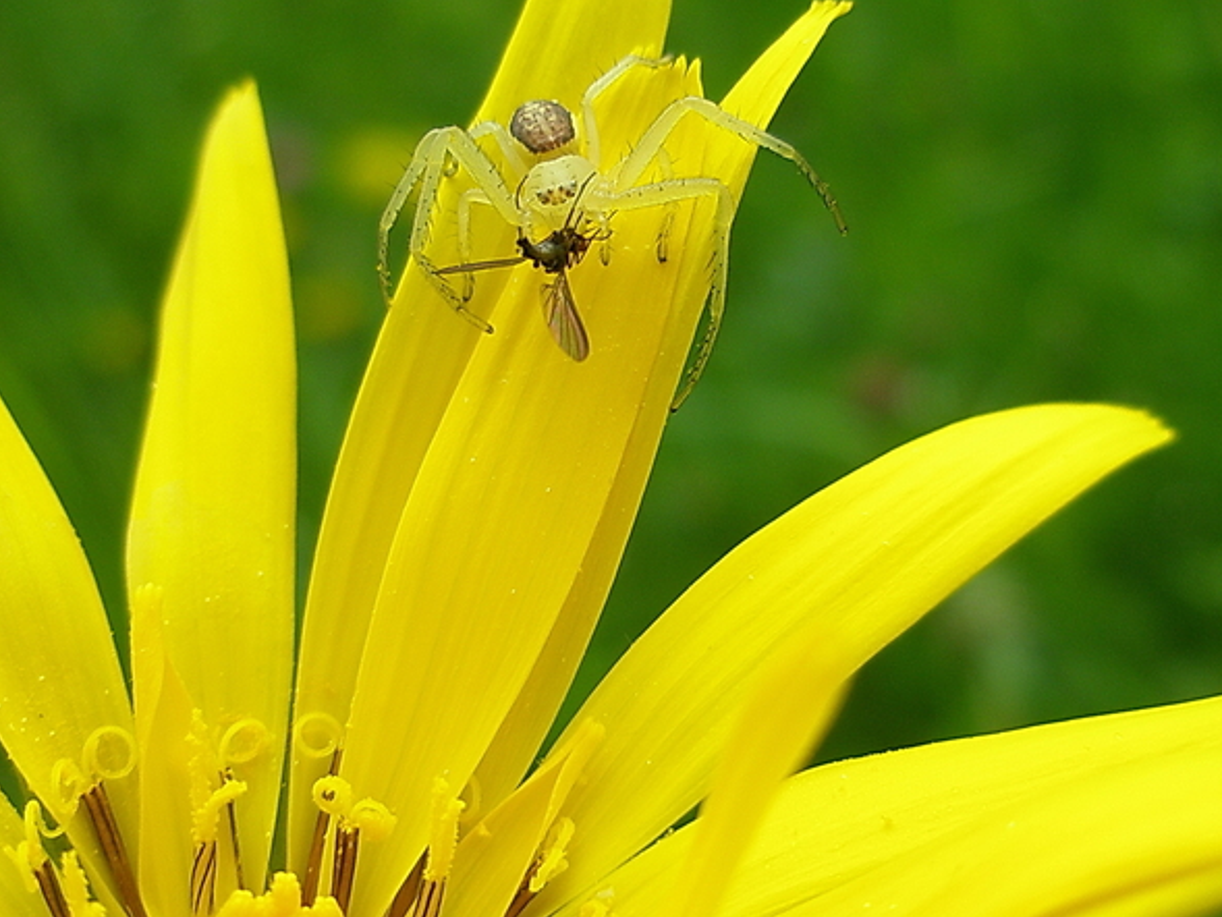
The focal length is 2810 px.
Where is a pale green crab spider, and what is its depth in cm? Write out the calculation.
Pixel: (569, 198)
Opposite edges: (382, 214), (822, 181)
Size in pixels = sqrt((822 - 382)**2 + (214 - 181)**2) = 441 px
True size ~ 1.1 cm
Distance = focal length * true size / size in pixels = 2810 * 1.1 / 441 = 7.0 cm
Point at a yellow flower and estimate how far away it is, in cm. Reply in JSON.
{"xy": [432, 706], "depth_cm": 7.0}
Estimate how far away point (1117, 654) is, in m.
0.09
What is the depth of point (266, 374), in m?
0.07
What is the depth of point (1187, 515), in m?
0.09
